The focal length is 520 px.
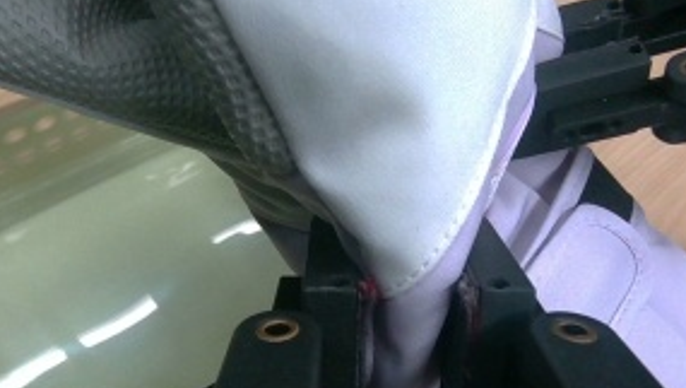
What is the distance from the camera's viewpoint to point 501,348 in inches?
2.91

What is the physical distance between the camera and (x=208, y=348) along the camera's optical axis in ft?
0.868

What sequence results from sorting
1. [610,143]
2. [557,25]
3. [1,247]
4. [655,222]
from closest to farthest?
[557,25] → [1,247] → [655,222] → [610,143]

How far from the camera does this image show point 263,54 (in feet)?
0.231

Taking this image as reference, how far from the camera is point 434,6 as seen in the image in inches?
2.76

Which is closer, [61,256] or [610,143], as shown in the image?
[61,256]

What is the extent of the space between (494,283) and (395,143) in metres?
0.025

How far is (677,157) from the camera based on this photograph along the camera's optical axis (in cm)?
43.5

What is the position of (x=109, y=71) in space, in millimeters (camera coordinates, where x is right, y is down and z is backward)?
(-36, -19, -83)

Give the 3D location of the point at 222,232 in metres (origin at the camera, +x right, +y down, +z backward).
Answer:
(-0.069, 0.022, -0.300)

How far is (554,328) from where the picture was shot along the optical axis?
6.8 centimetres

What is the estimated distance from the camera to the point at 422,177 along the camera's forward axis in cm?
7.6

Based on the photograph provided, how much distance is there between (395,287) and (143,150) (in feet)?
0.883

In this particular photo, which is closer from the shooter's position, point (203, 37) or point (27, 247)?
point (203, 37)

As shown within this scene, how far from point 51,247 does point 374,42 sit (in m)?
0.259

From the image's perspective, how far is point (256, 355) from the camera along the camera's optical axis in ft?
0.209

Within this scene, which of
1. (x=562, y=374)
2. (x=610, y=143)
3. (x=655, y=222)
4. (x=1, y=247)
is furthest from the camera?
(x=610, y=143)

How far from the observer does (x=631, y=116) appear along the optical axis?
123 mm

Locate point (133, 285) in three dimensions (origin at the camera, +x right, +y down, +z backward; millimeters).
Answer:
(-110, 48, -272)

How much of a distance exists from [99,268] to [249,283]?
78 millimetres

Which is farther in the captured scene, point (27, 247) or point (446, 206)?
point (27, 247)

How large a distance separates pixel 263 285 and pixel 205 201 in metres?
0.062
